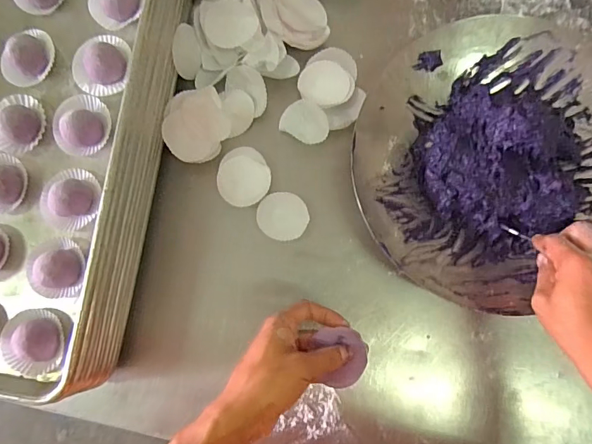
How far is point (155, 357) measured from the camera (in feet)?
1.595

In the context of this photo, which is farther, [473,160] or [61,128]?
[473,160]

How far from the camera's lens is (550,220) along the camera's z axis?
1.476ft

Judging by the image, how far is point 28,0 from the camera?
0.447 meters

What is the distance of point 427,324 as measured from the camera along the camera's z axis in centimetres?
48.6

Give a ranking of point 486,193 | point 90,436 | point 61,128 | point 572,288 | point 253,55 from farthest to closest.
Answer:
point 90,436, point 253,55, point 486,193, point 61,128, point 572,288

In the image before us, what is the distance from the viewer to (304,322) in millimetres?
390

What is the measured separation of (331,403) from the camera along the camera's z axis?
0.474 m

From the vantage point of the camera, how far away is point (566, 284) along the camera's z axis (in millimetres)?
354

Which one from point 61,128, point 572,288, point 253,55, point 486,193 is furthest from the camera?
point 253,55

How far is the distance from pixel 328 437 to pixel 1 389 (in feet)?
1.102

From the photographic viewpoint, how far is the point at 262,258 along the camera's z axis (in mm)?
496

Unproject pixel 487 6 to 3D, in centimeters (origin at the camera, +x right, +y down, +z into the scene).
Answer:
(23.7, -26.8, 54.5)

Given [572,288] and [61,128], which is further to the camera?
[61,128]

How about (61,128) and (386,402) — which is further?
(386,402)

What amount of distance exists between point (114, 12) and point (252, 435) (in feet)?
1.387

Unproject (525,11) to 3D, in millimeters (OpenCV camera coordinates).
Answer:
(284, -259, 543)

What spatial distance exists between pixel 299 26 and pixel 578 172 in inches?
14.17

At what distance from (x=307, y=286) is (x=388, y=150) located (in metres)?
0.180

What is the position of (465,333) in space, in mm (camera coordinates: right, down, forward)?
(193, 127, 486)

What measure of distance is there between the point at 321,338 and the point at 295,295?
4.25 inches

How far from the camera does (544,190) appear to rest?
44.6cm

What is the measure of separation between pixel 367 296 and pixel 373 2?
37.1cm
